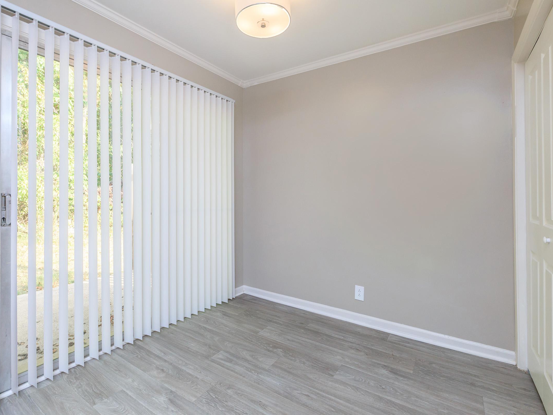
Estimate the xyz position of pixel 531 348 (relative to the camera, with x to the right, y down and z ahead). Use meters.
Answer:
(1.70, 0.94, 1.97)

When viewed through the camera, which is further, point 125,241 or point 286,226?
point 286,226

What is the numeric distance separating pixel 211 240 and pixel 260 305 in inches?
36.8

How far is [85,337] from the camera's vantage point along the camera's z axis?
238cm

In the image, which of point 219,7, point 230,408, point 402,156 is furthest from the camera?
point 402,156

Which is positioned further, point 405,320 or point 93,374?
point 405,320

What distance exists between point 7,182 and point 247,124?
246 cm

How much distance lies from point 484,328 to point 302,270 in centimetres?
163

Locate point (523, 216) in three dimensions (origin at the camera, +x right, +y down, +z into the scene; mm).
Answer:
(1733, 63, 2068)

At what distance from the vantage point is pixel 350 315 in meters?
2.90

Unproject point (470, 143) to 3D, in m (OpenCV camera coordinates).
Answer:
(1.54, -0.51, 2.34)

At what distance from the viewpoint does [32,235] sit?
1.75 meters

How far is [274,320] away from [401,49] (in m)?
2.82

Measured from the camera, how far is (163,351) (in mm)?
2237

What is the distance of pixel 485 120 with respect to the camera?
228 centimetres

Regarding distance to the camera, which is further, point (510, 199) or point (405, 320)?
point (405, 320)

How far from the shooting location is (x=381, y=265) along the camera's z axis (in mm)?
2724

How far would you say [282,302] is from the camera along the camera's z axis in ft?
11.0

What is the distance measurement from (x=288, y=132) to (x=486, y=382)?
271cm

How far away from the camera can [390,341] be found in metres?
2.51

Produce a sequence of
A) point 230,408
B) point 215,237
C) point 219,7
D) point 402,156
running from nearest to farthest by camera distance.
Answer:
point 230,408 → point 219,7 → point 402,156 → point 215,237

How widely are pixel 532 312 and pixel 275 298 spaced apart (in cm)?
227

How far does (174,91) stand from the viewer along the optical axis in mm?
2646
